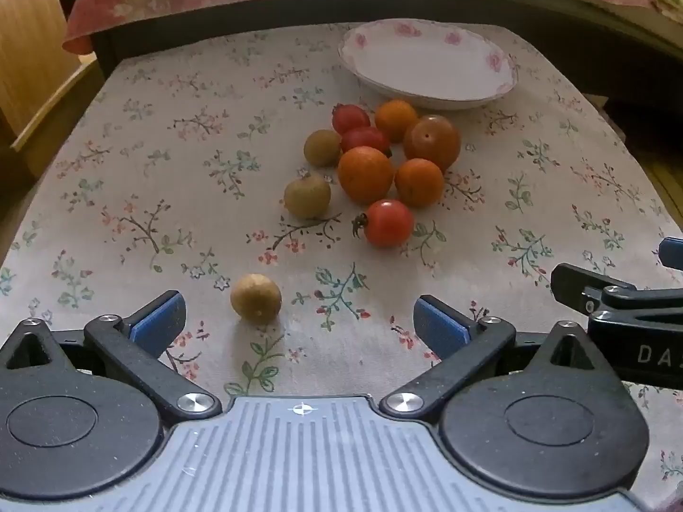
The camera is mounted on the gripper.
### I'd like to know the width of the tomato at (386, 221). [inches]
~1.2 in

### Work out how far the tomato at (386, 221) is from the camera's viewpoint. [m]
~0.198 m

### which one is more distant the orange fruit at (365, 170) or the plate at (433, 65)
the plate

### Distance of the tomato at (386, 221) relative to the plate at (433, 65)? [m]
~0.236 m

